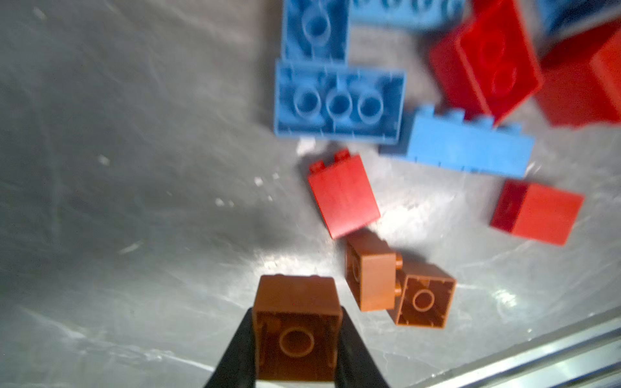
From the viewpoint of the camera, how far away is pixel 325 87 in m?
0.108

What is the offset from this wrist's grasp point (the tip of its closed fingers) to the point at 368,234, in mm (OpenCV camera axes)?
(41, -27, 39)

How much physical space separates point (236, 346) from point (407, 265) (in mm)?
109

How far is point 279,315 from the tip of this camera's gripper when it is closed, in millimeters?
20

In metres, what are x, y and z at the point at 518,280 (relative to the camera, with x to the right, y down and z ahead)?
(0.156, 0.058, 0.155)

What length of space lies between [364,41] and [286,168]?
8.1 centimetres

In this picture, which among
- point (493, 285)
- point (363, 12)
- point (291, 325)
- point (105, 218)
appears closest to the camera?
point (291, 325)

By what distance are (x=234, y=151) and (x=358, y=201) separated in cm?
7.8

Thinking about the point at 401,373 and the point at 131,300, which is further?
the point at 401,373

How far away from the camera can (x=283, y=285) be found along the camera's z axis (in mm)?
85

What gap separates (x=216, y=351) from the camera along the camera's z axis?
0.153m

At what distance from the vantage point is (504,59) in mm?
111

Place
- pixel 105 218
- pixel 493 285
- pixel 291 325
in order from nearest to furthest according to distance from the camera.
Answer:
pixel 291 325
pixel 105 218
pixel 493 285

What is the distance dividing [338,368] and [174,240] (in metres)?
0.115

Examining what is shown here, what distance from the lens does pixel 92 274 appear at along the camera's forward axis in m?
0.139

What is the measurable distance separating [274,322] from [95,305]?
0.144m

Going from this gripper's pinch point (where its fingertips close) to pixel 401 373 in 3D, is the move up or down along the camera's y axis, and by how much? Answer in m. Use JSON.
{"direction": "down", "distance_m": 0.078}

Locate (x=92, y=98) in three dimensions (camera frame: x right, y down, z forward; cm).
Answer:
(-11.7, -5.1, 12.1)

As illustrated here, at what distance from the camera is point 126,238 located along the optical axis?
136mm

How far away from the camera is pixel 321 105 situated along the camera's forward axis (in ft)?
0.366

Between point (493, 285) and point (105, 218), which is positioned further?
point (493, 285)

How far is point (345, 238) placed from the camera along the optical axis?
0.466ft

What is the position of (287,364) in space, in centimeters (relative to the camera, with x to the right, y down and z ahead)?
(-0.6, 6.1, 8.3)

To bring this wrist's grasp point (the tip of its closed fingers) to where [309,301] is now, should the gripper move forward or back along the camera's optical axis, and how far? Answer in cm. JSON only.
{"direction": "back", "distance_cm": 1.7}

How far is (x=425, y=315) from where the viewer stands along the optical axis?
0.135 m

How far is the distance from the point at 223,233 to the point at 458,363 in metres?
0.199

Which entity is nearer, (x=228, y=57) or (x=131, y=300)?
(x=228, y=57)
